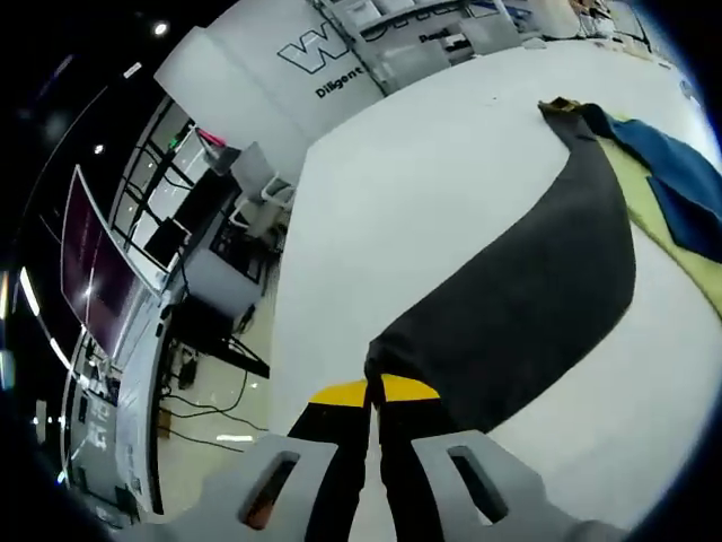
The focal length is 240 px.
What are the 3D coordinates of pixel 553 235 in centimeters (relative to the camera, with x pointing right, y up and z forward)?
(14.0, 2.7, 13.9)

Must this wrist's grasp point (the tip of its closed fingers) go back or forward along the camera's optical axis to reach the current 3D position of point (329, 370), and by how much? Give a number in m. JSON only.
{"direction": "forward", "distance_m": 0.073}

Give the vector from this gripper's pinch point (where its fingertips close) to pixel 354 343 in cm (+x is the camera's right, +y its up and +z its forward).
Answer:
(-0.8, -1.2, 7.6)

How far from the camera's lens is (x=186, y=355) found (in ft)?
7.31

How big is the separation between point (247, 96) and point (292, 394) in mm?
2582

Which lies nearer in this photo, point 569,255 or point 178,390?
point 569,255

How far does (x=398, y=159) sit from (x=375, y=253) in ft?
0.65

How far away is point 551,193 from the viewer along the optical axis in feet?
0.52

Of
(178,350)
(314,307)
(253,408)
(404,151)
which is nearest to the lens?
(314,307)

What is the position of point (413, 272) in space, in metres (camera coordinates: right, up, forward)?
(0.041, -0.002, 0.210)

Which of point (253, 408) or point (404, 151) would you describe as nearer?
point (404, 151)

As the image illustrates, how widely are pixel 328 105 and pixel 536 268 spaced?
8.599 feet

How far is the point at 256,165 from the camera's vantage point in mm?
1713

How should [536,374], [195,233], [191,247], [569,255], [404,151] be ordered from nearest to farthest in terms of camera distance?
[536,374]
[569,255]
[404,151]
[191,247]
[195,233]

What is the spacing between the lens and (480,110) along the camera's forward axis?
1.069 feet

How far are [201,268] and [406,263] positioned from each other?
194.4cm

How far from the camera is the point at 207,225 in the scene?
1802mm

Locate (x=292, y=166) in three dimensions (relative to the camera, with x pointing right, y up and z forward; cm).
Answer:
(-78.6, 110.4, 228.8)

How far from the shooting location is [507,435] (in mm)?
97

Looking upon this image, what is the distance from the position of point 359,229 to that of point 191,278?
1988mm

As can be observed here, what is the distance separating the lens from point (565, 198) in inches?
5.73

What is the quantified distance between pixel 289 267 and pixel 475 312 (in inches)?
10.91

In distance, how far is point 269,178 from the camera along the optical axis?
5.702ft

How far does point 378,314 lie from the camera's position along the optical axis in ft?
0.67

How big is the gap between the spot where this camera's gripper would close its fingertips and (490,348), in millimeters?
77

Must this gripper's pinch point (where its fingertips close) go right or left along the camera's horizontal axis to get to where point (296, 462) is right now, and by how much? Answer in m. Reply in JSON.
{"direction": "left", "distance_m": 0.018}
